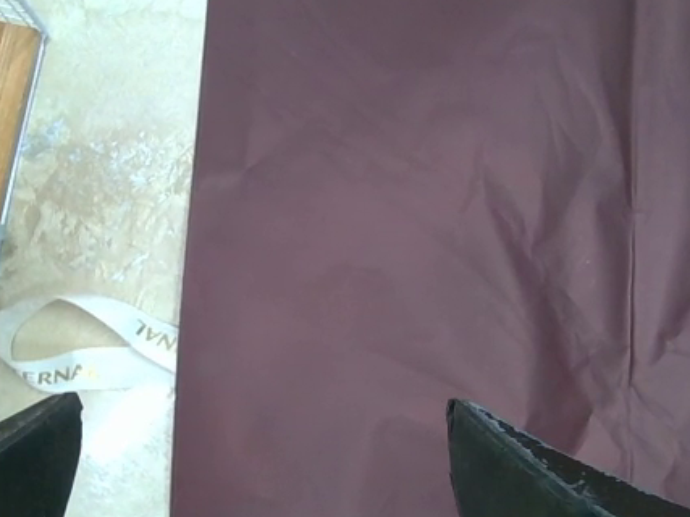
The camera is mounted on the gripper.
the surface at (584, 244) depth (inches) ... 16
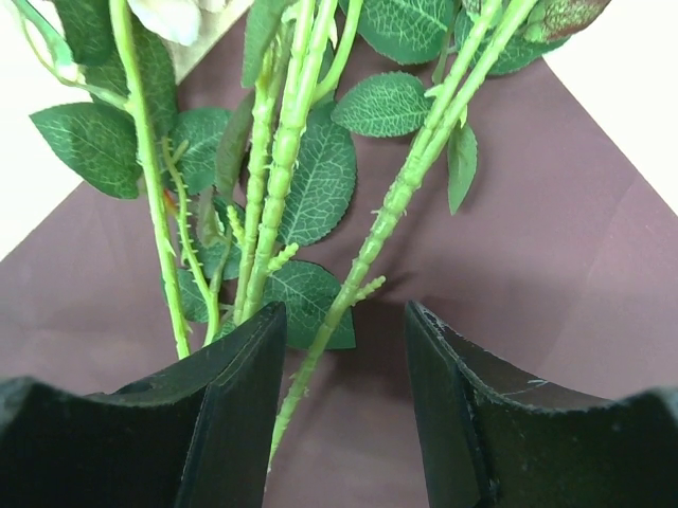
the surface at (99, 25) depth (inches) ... 5
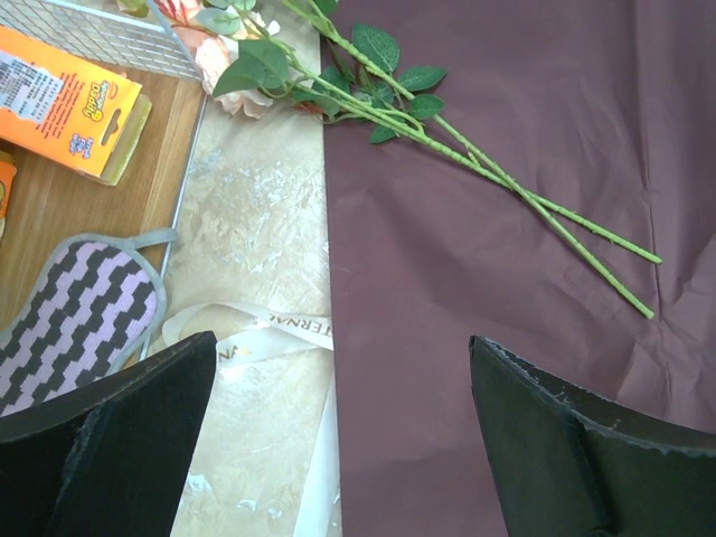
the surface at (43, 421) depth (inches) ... 3
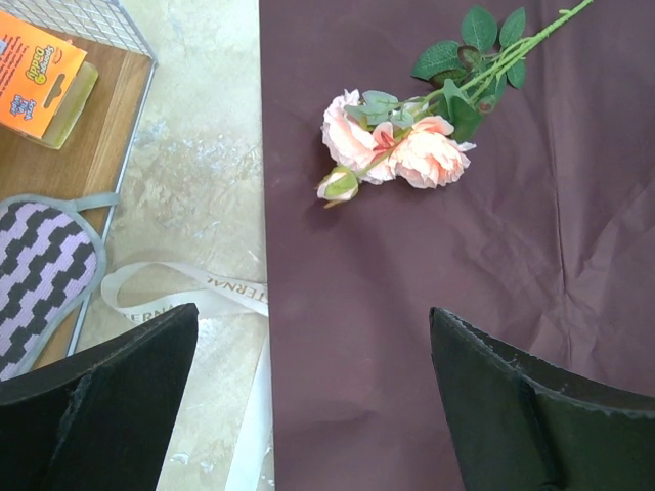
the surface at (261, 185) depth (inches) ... 14
